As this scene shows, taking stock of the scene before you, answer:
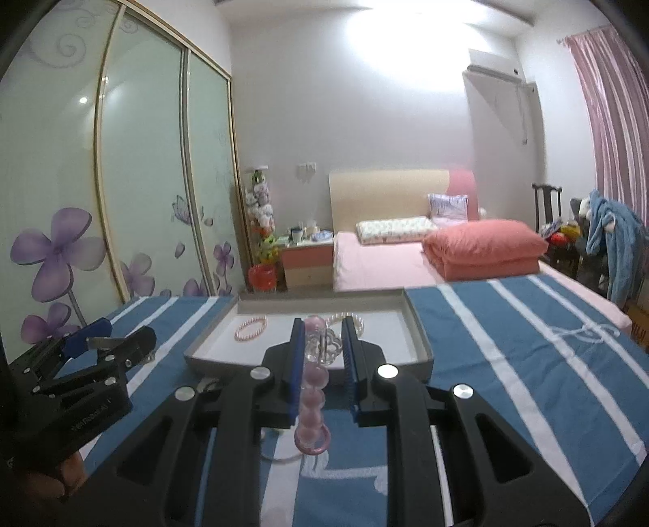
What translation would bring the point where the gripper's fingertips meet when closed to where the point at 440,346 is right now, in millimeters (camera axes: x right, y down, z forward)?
(165, 80, 185)

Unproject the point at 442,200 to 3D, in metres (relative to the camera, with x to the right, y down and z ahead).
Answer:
(1.092, -0.585, 2.058)

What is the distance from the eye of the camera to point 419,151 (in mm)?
2095

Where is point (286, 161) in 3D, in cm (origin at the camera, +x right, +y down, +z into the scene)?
(-34.8, -96.9, 220.3)

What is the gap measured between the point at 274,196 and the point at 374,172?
96.3cm

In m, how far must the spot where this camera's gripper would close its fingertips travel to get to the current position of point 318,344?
0.008

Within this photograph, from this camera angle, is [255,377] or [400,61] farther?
[400,61]

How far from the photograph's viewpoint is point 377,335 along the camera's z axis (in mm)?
361

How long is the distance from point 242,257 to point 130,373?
82.73 inches

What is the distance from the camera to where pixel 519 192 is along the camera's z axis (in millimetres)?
2098

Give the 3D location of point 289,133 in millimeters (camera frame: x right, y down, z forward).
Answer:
(-322, -1239, 2117)

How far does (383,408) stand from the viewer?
65 mm

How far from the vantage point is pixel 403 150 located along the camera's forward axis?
2.103 m

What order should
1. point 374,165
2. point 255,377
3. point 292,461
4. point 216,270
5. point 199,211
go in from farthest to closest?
point 374,165
point 216,270
point 199,211
point 292,461
point 255,377

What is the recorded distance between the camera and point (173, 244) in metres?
1.306

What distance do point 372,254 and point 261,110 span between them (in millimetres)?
1753

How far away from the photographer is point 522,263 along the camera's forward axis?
1.058 metres

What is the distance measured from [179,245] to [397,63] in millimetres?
2546

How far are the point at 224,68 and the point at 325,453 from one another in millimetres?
2785

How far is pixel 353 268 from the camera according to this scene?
4.912 ft

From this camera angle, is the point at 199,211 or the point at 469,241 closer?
the point at 469,241

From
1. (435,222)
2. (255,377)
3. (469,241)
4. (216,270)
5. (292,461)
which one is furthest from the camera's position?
(435,222)

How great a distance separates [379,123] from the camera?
80.29 inches

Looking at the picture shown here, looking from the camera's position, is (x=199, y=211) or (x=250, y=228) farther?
(x=250, y=228)

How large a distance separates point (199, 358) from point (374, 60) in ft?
8.937

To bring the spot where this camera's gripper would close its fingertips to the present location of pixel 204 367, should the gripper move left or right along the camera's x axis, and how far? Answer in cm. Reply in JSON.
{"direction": "left", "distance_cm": 16.0}

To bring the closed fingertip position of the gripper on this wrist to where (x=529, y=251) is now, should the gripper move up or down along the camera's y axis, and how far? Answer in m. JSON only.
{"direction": "up", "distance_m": 0.110}
